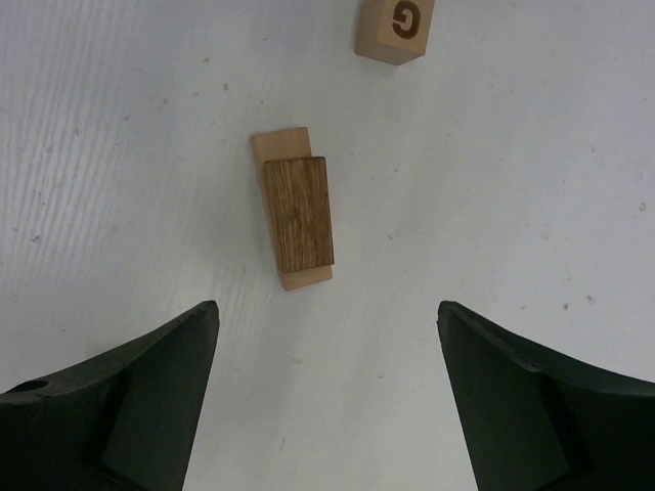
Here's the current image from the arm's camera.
**Question:** Someone behind the camera has a finger on the wood block tower at 294,211. Should I tell them to slide it right or left to reach the letter block at 395,28?
**Answer:** right

**Question:** To avoid crossing, the arm entering from the image's right edge should take which object, the letter block at 395,28 or the wood block tower at 294,211?
**Answer:** the letter block

